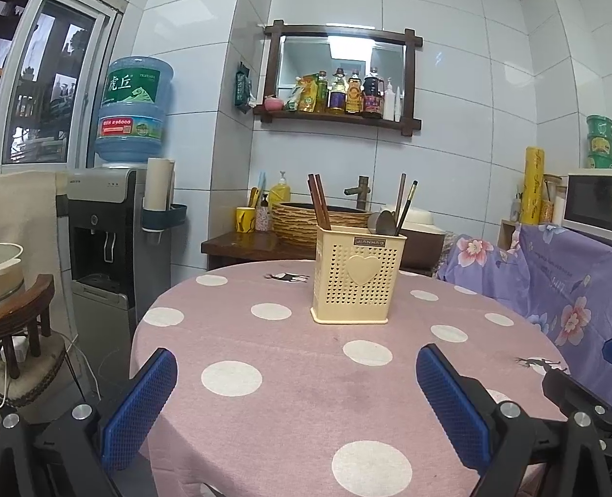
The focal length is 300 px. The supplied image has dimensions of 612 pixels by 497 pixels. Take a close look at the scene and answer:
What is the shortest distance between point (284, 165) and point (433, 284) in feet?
2.979

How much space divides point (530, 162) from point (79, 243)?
186.5 centimetres

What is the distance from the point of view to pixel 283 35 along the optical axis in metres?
1.233

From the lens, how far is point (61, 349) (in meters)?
0.450

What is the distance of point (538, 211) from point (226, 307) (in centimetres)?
132.8

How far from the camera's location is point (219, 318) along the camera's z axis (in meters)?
0.459

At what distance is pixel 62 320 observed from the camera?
84.1 cm

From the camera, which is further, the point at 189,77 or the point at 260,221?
the point at 260,221

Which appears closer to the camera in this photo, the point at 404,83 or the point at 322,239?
the point at 322,239

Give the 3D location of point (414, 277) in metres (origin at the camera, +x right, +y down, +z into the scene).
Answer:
(0.314, 0.082, 0.823)

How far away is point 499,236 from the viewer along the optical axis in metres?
1.294

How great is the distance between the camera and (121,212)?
2.605 ft

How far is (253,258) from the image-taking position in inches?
38.88

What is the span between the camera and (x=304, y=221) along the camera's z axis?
38.85 inches

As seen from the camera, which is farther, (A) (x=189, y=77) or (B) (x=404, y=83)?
(B) (x=404, y=83)

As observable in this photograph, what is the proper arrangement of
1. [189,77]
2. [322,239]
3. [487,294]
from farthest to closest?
[189,77] → [487,294] → [322,239]

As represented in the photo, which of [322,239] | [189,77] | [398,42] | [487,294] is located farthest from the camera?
[398,42]

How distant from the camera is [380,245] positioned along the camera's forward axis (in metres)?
0.466

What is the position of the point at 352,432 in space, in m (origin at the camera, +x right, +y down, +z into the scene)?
(0.046, 0.176, 0.245)

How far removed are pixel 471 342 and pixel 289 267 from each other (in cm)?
50.0

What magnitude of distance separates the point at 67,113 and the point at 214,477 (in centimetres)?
126.2

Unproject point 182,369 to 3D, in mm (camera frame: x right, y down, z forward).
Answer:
(-148, 144, 313)

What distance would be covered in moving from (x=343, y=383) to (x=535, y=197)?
1.263 m
